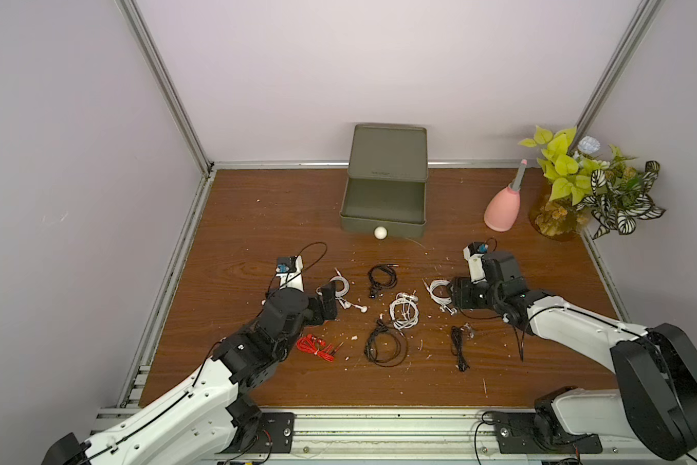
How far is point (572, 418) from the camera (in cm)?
60.9
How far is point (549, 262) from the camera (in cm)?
100.7
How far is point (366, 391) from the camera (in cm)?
80.6
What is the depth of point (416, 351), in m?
0.856
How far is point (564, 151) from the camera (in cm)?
92.7
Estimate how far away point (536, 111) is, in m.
1.100
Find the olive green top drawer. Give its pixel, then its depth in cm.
(384, 197), 94.7 cm
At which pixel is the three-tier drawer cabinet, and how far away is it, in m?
(386, 161), 0.955 m
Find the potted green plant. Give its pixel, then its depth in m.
(581, 190), 0.850 m
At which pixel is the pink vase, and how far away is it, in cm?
(501, 212), 102.9 cm
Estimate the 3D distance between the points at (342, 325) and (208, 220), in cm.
52.0
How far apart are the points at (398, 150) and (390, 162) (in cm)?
5.1
